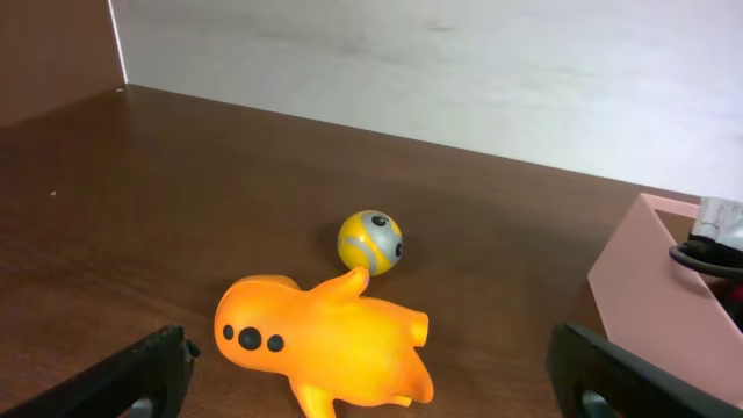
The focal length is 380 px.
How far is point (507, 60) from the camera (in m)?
0.53
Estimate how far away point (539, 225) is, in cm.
44.8
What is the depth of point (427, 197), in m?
0.47
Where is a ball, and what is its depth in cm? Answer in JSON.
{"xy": [369, 237], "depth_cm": 30.6}
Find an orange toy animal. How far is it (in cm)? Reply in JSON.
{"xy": [329, 337], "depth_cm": 21.5}
